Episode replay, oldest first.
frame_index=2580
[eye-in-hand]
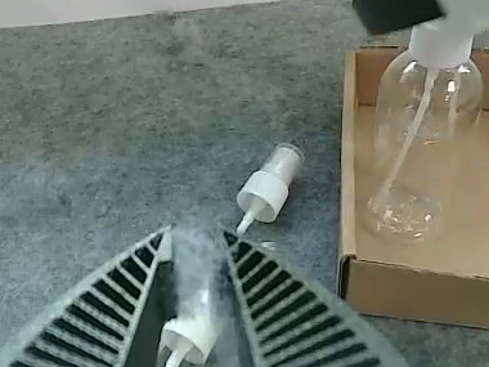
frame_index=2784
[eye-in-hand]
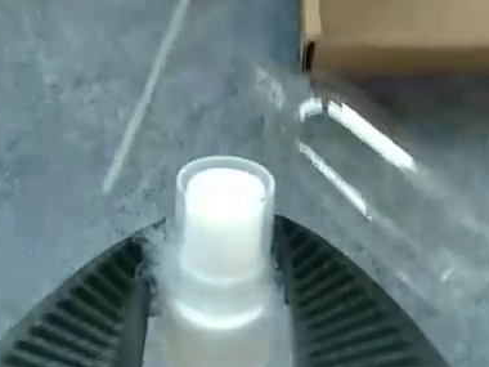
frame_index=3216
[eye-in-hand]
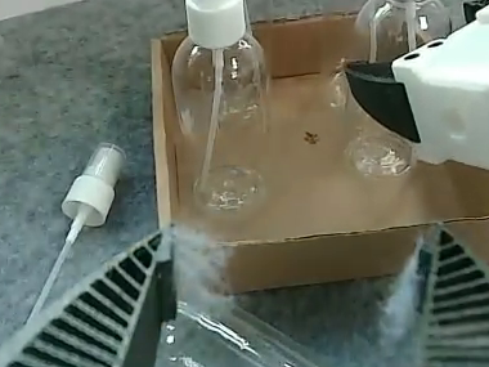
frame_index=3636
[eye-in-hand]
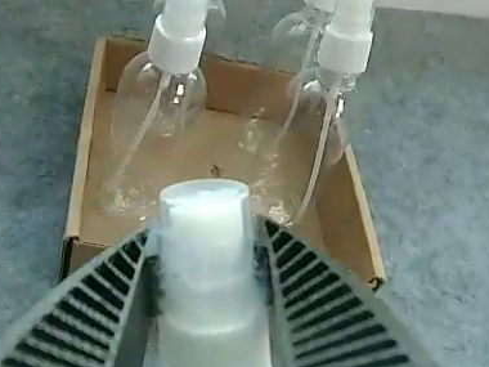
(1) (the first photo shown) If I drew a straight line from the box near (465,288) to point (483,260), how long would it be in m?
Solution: 0.054
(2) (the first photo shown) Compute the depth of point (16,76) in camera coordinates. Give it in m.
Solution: 0.400
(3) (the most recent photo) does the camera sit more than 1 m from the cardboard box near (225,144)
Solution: no
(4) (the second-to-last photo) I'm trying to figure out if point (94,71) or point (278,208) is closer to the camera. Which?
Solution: point (278,208)
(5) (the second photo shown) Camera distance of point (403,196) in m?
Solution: 0.240
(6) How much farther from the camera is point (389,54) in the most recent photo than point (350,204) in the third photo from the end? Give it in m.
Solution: 0.312
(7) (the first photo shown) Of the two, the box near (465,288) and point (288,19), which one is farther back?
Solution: point (288,19)
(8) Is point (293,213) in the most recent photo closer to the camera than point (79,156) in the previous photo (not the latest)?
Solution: no
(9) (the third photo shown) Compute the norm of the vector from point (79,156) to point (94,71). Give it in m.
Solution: 0.077
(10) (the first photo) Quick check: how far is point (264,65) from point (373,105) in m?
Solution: 0.082
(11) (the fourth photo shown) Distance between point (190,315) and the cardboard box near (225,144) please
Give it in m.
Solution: 0.302
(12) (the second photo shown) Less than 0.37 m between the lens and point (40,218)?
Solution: yes
